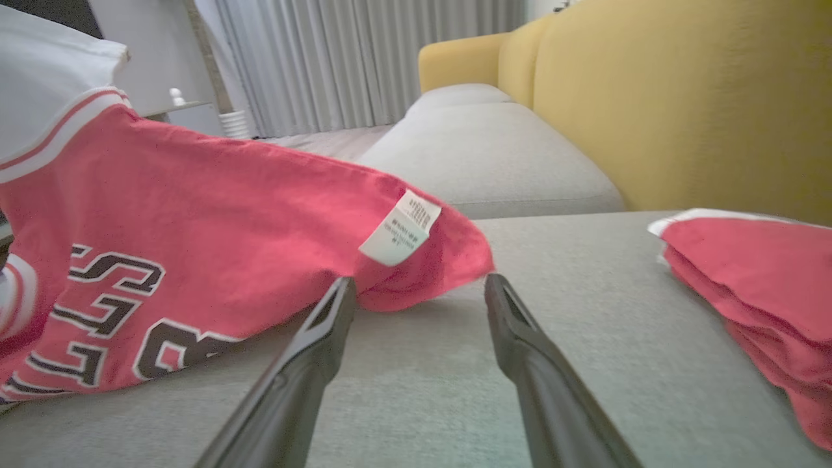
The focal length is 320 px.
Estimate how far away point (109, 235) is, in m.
0.20
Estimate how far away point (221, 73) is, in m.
3.06
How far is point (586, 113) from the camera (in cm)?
75.7
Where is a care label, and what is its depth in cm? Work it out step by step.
Location: (401, 226)
Opposite edges: (378, 262), (427, 201)
Apparent span = √((427 − 378)² + (262 − 201)²) = 78 px
Physical span ≈ 4.7 cm
Distance = focal length × physical span ÷ apparent span = 320 × 4.7 ÷ 78 = 19.3 cm
